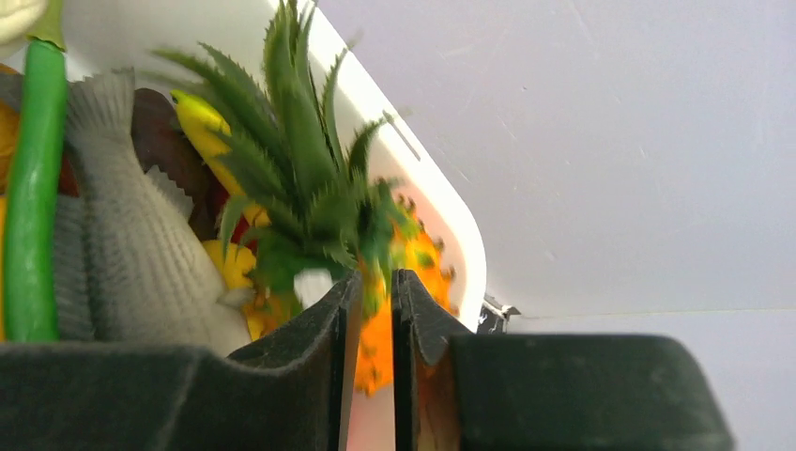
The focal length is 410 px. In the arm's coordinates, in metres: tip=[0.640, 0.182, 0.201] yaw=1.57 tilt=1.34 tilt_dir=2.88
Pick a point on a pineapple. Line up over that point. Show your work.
Pineapple: pixel (341, 229)
Where the gripper would land: (260, 303)
Gap right in the image ≈ -0.004 m
Gap up in the image ≈ 0.021 m
Image right, in the arm's axes = (cos(yaw), sin(yaw)) = (cos(1.57), sin(1.57)) = (0.001, 1.000)
Image up, in the arm's axes = (-sin(yaw), cos(yaw)) = (-1.000, 0.001)
Move = gap right × image right + gap up × image up = -0.004 × (0.001, 1.000) + 0.021 × (-1.000, 0.001) = (-0.021, -0.004) m
Goal = tip + move = (0.640, 0.182) + (-0.021, -0.004) = (0.619, 0.178) m
Distance to move = √((-0.021)² + (-0.004)²) = 0.021 m
Lined up to begin with (within 0.02 m)? 0.021 ≥ 0.02, so no
